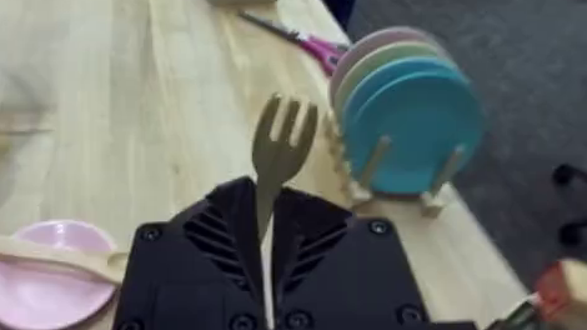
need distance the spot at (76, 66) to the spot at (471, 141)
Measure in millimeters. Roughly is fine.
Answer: 379 mm.
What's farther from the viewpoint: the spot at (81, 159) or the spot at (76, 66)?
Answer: The spot at (76, 66).
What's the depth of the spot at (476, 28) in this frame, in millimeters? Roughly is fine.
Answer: 3224 mm.
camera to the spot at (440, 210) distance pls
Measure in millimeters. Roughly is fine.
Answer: 410 mm.
